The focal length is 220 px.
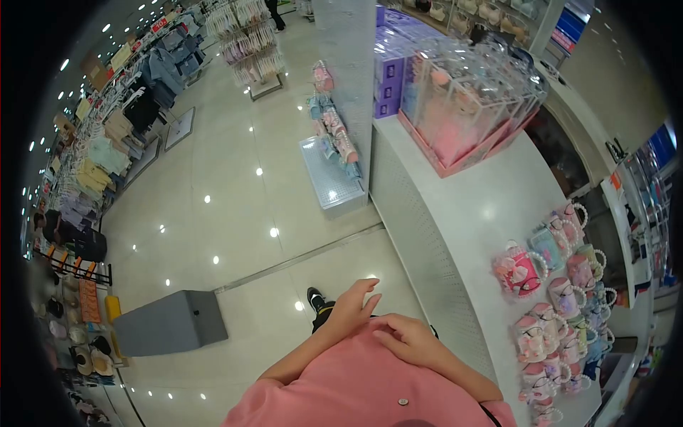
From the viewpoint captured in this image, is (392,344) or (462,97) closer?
(392,344)

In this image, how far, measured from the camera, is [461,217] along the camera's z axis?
61.9 cm

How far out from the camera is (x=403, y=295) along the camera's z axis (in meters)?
1.357

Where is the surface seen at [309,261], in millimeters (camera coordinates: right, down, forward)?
(-309, 233, 1488)

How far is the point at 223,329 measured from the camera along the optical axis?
4.649 ft

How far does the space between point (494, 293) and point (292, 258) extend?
132.3cm

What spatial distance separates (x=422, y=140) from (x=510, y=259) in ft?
1.485

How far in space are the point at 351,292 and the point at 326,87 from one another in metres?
1.037

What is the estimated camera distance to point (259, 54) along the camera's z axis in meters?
1.556

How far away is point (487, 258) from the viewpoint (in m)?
0.583

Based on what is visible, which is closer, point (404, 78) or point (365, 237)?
point (404, 78)

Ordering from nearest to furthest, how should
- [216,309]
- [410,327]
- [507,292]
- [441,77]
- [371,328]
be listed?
1. [410,327]
2. [371,328]
3. [441,77]
4. [507,292]
5. [216,309]

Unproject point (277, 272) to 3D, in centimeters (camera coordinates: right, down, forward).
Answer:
(-55.8, 32.6, 150.3)

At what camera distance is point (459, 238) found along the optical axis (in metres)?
0.603

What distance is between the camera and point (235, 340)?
4.910 feet

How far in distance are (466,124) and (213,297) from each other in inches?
75.43

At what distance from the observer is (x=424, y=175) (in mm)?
657

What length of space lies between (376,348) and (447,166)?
1.774ft

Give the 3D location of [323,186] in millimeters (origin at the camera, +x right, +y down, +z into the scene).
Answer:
(-205, -276, 1423)

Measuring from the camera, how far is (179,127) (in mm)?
2389

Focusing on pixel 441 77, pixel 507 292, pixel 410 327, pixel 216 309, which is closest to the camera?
pixel 410 327

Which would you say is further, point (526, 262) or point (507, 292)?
point (507, 292)

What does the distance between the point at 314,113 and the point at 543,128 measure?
2.360 metres
